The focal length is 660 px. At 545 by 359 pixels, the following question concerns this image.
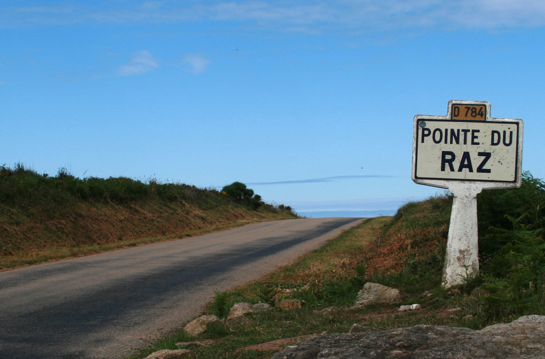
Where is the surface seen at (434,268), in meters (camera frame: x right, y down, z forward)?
(2.45, 1.37, 10.35)

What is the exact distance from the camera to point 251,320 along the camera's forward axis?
27.0ft

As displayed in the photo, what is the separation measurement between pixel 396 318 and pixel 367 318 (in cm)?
36

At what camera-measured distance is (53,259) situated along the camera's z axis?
18.6 metres

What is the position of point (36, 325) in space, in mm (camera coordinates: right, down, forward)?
(-3360, 2089, 9135)

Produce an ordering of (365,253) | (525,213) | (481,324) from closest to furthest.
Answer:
(481,324) < (525,213) < (365,253)

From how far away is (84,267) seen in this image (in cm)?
1647

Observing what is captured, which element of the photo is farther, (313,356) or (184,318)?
(184,318)

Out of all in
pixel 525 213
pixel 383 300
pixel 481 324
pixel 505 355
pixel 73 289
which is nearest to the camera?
pixel 505 355

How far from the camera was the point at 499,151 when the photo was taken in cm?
888

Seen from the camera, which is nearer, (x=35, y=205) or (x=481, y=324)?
(x=481, y=324)

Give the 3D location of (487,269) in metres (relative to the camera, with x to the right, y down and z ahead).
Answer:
(2.85, 1.21, 9.15)

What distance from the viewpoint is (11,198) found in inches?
951

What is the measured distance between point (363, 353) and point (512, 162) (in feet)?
18.3

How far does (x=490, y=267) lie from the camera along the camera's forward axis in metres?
8.34

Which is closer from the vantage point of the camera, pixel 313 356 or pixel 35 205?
pixel 313 356

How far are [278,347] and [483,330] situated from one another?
2255 millimetres

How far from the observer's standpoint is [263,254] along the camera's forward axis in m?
20.2

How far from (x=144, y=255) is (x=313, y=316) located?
41.7 ft

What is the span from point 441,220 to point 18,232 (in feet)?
47.6

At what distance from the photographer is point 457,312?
6.78 meters

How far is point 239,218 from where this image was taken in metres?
47.5

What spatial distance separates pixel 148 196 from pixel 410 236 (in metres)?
24.4
